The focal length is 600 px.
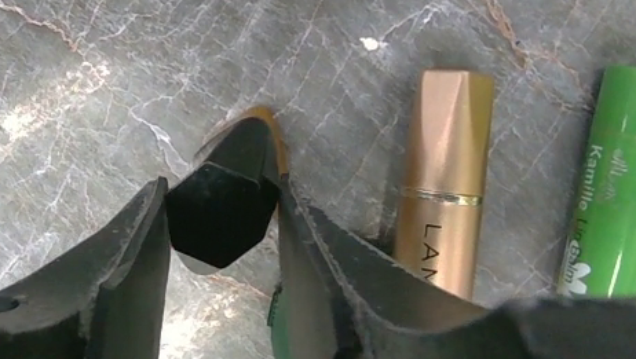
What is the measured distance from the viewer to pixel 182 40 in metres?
0.164

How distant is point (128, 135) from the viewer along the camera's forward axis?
168 mm

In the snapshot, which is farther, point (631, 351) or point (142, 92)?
point (142, 92)

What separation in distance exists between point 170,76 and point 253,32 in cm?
2.7

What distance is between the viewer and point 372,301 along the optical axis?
0.257 feet

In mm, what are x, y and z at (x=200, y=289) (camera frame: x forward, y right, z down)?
(179, -36, 33)

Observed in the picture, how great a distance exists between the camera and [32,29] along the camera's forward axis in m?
0.161

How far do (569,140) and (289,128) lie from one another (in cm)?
7.6

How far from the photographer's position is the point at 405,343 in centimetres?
4.6

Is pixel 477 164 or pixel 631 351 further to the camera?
pixel 477 164

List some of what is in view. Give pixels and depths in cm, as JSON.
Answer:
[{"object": "green tube", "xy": [629, 179], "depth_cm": 15.8}, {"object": "black-ended tube", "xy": [229, 193], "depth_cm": 13.2}, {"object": "gold tube", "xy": [449, 172], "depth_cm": 15.5}]

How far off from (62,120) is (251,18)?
0.063 m

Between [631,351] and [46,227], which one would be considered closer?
[631,351]

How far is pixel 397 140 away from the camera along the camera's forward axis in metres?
0.172

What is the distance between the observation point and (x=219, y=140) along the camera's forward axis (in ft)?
0.463

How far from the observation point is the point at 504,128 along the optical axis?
17.2 cm

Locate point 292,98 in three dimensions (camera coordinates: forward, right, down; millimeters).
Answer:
(168, -8, -23)

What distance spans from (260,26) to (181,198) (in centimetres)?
5.9
